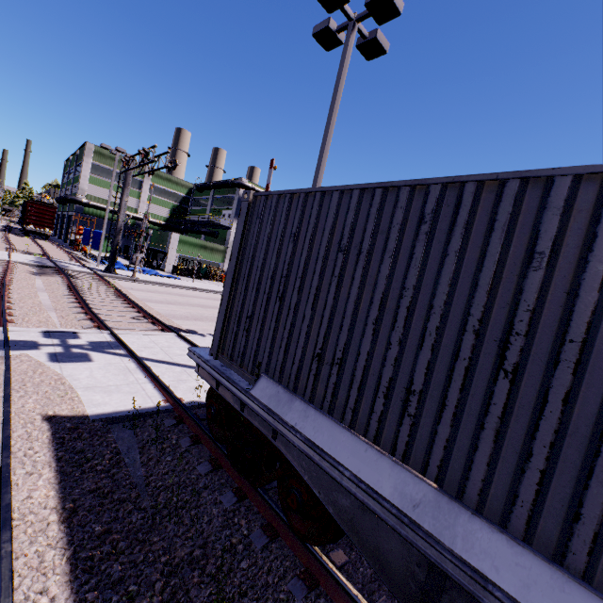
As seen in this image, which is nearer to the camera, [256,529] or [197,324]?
[256,529]

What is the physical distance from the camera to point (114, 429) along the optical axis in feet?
16.6

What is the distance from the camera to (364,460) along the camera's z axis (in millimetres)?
2625

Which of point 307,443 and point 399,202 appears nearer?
point 399,202

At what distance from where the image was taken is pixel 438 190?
2535 mm

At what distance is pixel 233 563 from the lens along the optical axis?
317 cm

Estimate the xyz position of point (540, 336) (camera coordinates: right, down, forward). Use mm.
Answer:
(1567, 232, 1979)

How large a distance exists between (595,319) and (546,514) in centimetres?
123

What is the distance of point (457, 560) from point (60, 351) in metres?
8.62

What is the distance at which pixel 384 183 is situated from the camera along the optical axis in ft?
9.55

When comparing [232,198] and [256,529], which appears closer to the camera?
[256,529]

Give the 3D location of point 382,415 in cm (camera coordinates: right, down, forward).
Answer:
(72, 101, 268)

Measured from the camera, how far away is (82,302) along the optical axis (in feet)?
41.1

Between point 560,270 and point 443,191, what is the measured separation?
1.04 metres

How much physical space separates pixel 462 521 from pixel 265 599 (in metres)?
2.12

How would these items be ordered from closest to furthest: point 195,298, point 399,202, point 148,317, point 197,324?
point 399,202 → point 148,317 → point 197,324 → point 195,298

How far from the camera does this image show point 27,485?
3371mm

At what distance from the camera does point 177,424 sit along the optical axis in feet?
17.9

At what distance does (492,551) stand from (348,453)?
1150 mm

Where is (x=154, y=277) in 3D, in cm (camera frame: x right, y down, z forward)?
(-1359, -223, 2797)

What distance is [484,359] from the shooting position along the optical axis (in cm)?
219

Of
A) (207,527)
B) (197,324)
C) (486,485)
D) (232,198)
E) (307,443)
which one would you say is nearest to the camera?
(486,485)

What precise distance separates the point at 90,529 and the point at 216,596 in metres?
1.46
